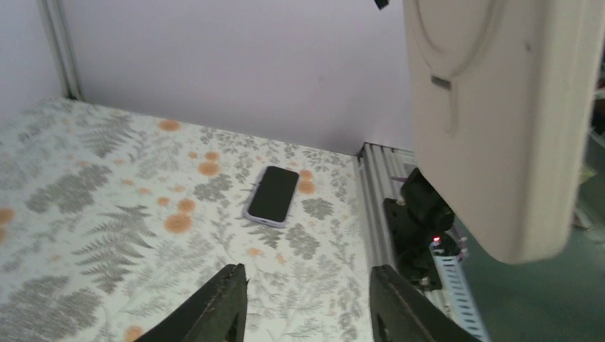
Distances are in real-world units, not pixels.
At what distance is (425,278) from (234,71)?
0.57m

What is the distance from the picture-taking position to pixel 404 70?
2.279ft

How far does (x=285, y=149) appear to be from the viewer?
0.72m

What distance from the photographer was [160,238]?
468 millimetres

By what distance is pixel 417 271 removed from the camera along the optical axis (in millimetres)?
511

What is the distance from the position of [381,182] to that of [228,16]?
1.581 ft

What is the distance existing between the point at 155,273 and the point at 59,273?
11.6cm

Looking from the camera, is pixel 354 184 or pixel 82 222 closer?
pixel 82 222

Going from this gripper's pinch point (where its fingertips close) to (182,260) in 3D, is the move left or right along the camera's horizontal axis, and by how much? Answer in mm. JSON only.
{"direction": "left", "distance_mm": 178}

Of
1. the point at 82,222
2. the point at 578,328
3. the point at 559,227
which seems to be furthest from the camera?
the point at 578,328

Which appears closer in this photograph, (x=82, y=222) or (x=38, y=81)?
(x=82, y=222)

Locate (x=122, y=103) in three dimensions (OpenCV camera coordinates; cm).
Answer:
(-44.7, -16.4, 75.5)

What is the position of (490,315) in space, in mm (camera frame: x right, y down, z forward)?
(294, 229, 481)

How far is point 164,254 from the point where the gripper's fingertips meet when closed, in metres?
0.42

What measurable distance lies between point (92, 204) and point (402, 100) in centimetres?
66.5

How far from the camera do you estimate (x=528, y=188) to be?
2.43 inches

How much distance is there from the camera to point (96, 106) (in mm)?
690

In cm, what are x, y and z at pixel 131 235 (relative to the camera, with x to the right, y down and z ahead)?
(-25.8, 9.8, 46.0)

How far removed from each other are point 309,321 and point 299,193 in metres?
0.25

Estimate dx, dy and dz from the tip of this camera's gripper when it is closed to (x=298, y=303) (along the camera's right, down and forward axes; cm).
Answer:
(-0.9, 15.4, 33.9)

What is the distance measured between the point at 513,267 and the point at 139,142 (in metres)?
0.77

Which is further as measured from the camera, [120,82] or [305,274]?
[120,82]

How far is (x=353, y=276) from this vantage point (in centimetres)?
48.9

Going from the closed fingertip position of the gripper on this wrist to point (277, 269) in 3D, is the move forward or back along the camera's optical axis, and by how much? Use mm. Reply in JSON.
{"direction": "forward", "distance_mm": 373}

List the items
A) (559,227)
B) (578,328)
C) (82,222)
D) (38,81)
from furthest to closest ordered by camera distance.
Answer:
(38,81)
(578,328)
(82,222)
(559,227)

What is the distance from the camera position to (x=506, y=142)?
2.50 inches

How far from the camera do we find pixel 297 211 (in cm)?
57.1
